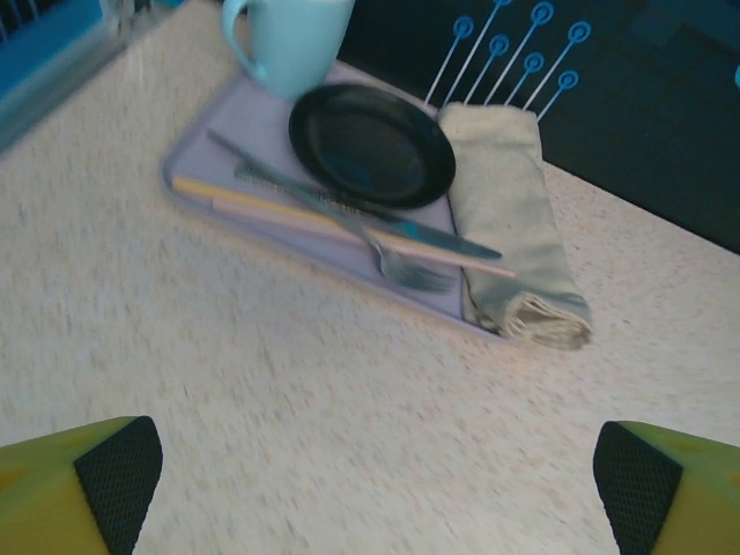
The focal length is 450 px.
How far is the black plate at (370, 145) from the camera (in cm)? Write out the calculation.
Real size ~ 14.9 cm
Edge pixels: (289, 116), (452, 176)
Apparent size = sqrt((452 - 289)**2 + (176 - 116)**2) = 174 px
Distance from the camera = focal length * real size / apparent size = 450 * 14.9 / 174 = 38.5 cm
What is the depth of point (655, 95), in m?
0.414
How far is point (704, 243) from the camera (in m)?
0.508
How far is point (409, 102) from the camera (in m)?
0.464
